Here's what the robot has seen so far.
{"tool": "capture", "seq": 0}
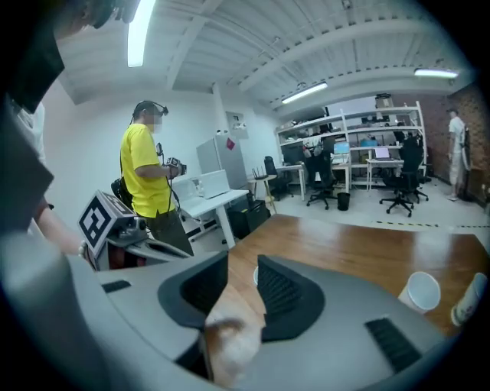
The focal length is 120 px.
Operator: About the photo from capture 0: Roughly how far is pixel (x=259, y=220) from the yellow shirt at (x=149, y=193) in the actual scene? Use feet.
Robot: 4.0
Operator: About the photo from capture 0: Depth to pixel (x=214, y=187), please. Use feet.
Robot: 3.8
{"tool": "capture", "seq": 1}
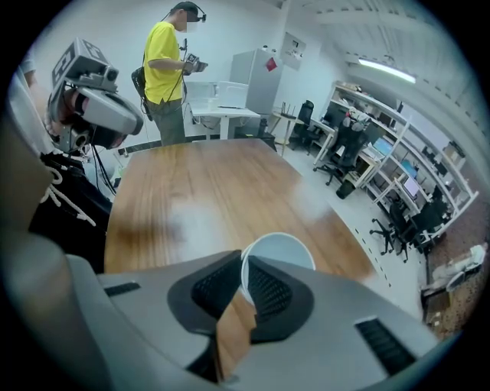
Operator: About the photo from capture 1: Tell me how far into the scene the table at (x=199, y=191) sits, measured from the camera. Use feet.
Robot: 0.9
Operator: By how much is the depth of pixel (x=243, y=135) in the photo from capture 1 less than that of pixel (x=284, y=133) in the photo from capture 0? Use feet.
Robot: 6.4
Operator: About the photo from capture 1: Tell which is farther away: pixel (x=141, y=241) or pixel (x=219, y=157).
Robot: pixel (x=219, y=157)
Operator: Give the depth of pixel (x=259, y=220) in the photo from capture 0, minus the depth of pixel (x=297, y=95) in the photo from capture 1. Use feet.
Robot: -0.9
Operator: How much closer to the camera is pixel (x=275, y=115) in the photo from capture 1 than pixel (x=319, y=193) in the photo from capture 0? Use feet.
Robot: 2.3
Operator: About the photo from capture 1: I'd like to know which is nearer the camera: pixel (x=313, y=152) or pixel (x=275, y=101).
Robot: pixel (x=275, y=101)
